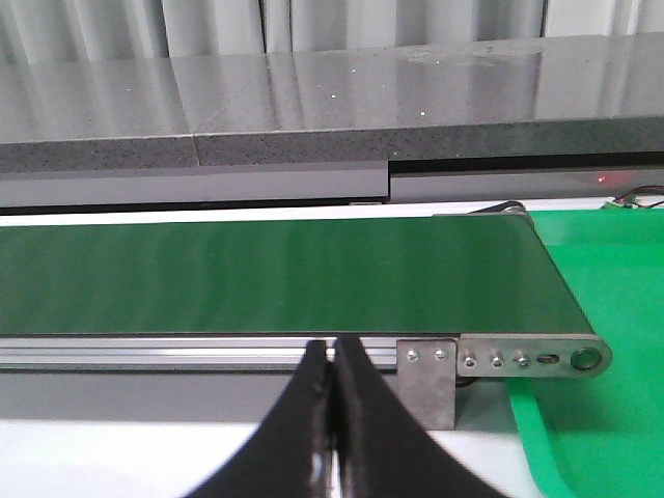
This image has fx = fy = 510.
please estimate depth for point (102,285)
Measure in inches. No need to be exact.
I'd estimate 14 inches.
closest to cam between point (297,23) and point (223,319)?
Closer: point (223,319)
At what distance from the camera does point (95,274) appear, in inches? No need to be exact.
Looks like 15 inches.
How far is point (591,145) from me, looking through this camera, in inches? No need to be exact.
Its depth is about 22 inches.
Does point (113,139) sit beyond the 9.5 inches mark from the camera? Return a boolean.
True
